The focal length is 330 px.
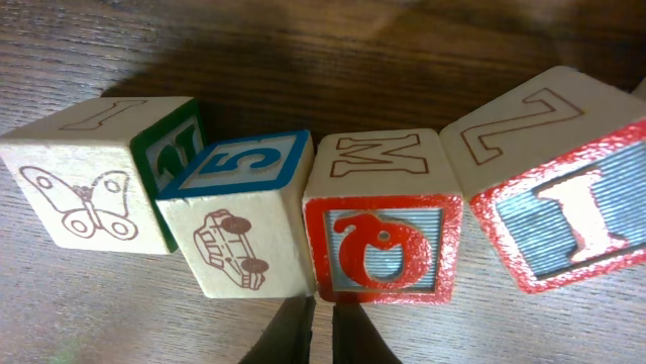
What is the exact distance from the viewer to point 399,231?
0.207ft

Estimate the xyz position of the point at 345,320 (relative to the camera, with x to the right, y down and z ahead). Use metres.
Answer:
(0.006, 0.030, 0.071)

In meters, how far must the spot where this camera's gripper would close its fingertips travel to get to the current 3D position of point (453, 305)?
0.052

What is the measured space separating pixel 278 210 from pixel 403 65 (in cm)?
4.4

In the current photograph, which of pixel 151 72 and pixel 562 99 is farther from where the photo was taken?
pixel 151 72

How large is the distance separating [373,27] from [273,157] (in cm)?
3.7

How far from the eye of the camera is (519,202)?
56 mm

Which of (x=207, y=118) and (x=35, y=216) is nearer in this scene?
(x=207, y=118)

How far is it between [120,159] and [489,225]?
73mm

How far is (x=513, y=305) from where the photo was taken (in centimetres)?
11.1

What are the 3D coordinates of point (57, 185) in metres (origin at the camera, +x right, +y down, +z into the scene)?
(-0.058, 0.001, 0.072)

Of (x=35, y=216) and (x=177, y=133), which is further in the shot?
(x=35, y=216)

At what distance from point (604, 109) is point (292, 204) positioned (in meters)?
0.056

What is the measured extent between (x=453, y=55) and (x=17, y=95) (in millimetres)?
120

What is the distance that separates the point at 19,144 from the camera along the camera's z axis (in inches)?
2.67

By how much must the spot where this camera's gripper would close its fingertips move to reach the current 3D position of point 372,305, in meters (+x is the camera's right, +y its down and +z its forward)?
(0.020, 0.011, 0.026)

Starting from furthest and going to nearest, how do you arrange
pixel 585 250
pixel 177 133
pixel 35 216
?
pixel 35 216, pixel 177 133, pixel 585 250

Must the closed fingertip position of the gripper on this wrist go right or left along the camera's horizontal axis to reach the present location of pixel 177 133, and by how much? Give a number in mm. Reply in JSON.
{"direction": "left", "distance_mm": 34}

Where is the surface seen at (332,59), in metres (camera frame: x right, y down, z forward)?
(0.003, -0.029, 0.077)

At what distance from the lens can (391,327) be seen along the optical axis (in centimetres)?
12.5

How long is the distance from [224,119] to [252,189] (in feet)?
0.111

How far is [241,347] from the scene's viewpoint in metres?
0.146

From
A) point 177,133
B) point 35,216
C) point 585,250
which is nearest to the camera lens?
point 585,250

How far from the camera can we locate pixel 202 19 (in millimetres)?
77

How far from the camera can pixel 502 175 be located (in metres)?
0.056

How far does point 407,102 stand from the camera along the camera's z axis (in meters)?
0.080

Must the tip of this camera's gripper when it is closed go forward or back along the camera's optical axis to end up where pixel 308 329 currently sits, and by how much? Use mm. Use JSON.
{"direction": "back", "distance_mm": 18}
